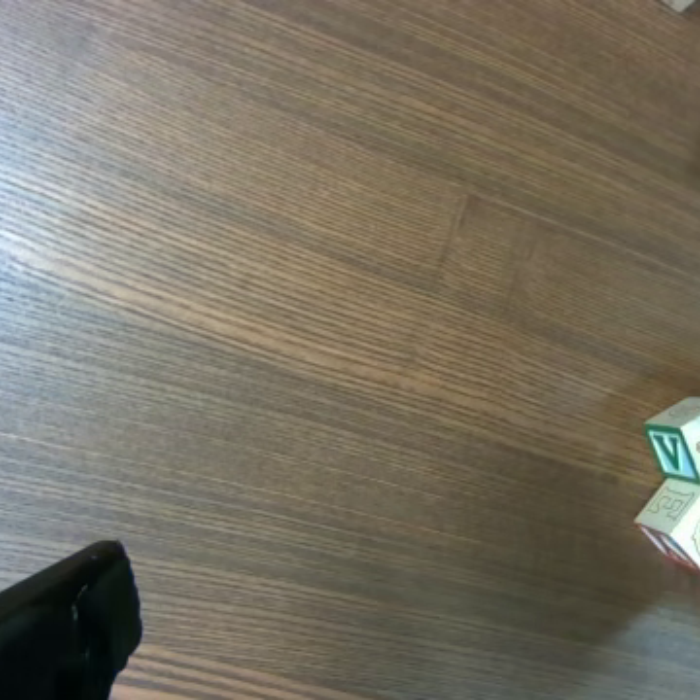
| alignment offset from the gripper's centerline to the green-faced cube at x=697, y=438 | Right 116 millimetres, down 88 millimetres |
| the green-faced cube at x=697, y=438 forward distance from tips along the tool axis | 167 millimetres |
